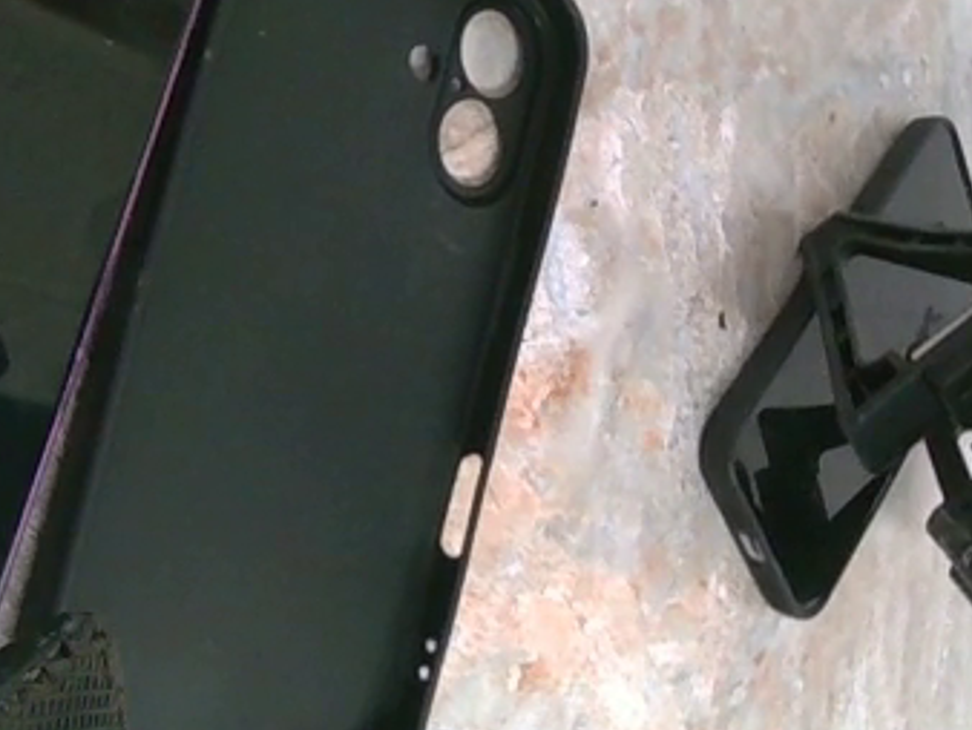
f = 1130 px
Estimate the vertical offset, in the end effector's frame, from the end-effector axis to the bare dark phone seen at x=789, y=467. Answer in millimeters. down 102
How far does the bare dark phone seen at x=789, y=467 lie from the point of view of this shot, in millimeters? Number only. 291
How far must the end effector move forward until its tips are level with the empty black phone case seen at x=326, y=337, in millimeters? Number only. 89
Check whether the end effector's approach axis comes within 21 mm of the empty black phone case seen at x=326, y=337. No.
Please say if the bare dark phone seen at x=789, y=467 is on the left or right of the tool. right
